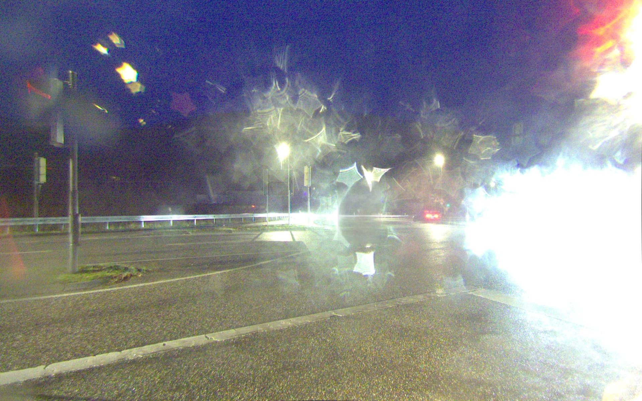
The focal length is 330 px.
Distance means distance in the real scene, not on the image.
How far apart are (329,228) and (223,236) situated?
612cm

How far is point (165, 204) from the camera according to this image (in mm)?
25236

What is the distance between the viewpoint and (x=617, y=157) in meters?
16.1

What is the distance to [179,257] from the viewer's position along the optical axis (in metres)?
8.11

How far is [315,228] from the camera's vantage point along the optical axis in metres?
17.1

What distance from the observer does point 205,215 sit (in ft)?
80.0

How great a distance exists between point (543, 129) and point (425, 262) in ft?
51.7

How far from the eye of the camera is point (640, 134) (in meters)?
15.4

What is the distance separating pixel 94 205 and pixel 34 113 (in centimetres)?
1842

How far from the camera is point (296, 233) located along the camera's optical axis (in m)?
14.2

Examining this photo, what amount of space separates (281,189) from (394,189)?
31.3 feet

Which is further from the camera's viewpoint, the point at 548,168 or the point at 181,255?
the point at 548,168

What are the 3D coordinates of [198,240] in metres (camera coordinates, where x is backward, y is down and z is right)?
(-11.56, 1.27, -4.37)

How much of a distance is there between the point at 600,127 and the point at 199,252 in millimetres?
19372

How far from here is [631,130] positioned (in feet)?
51.2

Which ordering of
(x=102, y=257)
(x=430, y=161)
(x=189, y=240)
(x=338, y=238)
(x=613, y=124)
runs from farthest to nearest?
(x=430, y=161)
(x=613, y=124)
(x=338, y=238)
(x=189, y=240)
(x=102, y=257)

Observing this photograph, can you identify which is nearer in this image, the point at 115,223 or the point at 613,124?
the point at 613,124

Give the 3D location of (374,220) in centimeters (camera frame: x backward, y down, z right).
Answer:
(-2519, 129, 390)

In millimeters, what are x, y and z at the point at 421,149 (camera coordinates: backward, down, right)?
(-34699, -5363, 10367)

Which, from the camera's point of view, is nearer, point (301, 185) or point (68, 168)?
point (68, 168)

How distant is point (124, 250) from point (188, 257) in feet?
7.31

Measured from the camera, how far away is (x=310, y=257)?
334 inches

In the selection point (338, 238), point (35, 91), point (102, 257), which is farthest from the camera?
point (338, 238)
